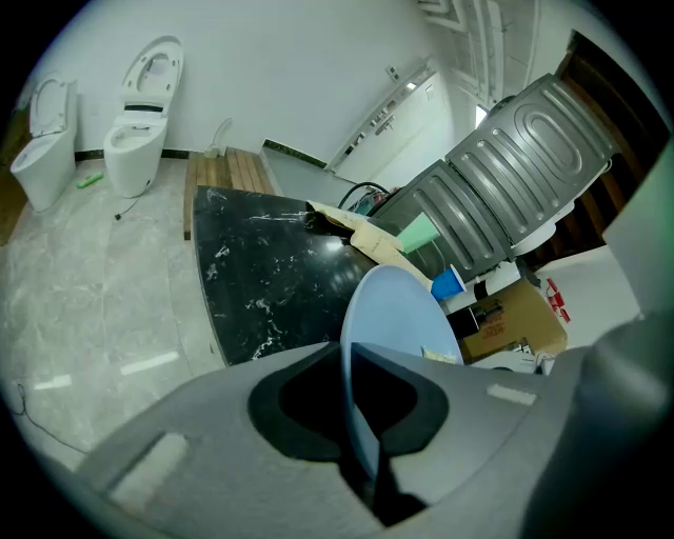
Say the depth of point (456,172). Use centimetres. Tell me briefly.

It's 51.9 centimetres away.

Is point (317,131) farther from the camera than point (380,305)? True or false?

True.

From the camera's point of view, is the plate located at (401,316) or point (316,313) farther away? Tell me briefly.

The plate located at (401,316), I'd say.

So how far away from us is point (326,144) in this picture? Use centimetres. Tell me briefly.

It's roughly 165.3 centimetres from the lens.

Is point (363,177) less than 400 centimetres from the camera? True or false?

True.

Point (316,333) is how far from the camera? Use centimetres. Tell me briefly.

11.3 centimetres or so.

